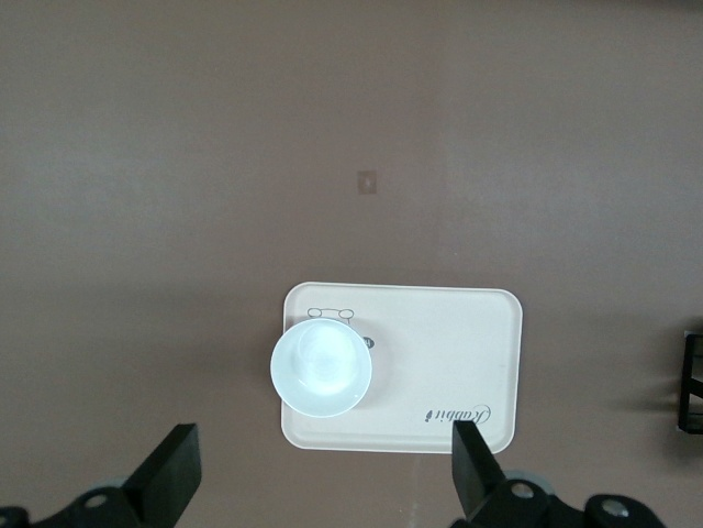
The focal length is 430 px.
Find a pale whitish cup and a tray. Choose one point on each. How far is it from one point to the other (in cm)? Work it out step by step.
Pale whitish cup: at (321, 360), depth ≈ 53.9 cm
Tray: at (445, 343), depth ≈ 55.5 cm
Gap in the image plane ≈ 16.1 cm
Depth gap = 55.5 − 53.9 = 1.6 cm
Distance = √(gap in the image plane² + depth gap²) = √(16.1² + 1.6²) = 16.2 cm
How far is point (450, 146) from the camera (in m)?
0.538
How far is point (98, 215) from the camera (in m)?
0.544
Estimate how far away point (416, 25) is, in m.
0.527
